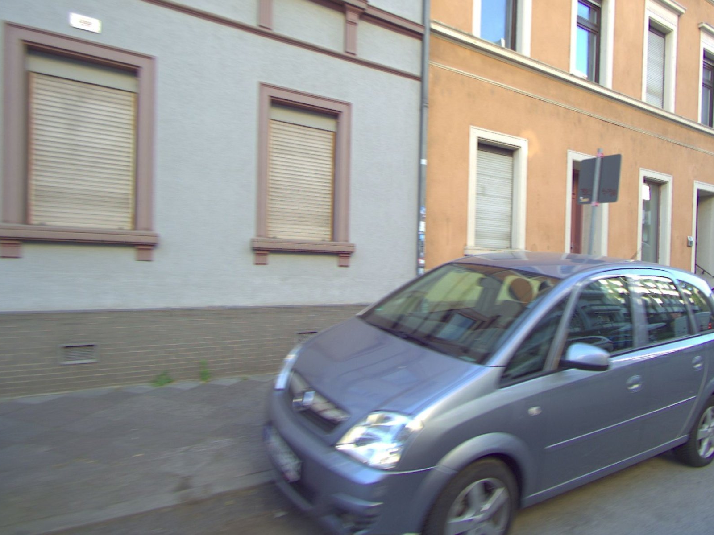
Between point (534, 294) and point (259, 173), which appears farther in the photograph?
point (259, 173)

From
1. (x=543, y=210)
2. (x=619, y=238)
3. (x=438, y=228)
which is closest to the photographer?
(x=438, y=228)

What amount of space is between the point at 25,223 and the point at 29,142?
2.88 feet

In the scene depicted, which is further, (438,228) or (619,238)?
(619,238)

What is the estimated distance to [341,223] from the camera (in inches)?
242

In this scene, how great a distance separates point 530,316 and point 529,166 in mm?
6261

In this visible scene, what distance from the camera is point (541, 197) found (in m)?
8.09

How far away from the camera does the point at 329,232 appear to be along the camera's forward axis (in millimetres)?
6218

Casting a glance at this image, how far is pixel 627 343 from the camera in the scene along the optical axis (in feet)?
9.47

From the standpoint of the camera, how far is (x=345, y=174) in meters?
6.18

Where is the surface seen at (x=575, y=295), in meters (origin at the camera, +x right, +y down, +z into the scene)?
(1.38, 0.17, 2.69)

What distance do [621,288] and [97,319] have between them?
4872mm

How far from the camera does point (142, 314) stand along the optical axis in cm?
493

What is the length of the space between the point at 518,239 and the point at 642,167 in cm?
439

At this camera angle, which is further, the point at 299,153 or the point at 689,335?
the point at 299,153

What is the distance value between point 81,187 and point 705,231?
46.1 feet

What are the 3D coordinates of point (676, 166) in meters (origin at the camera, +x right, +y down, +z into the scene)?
(7.83, -2.39, 10.32)

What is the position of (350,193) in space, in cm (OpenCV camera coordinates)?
(-8, -101, 625)

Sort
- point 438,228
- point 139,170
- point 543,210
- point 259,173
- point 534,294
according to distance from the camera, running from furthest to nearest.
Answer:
1. point 543,210
2. point 438,228
3. point 259,173
4. point 139,170
5. point 534,294

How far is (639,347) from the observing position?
290 centimetres

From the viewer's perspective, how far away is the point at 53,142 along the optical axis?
4.81 meters

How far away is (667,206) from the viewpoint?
10219mm

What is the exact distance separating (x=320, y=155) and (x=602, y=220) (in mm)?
6343
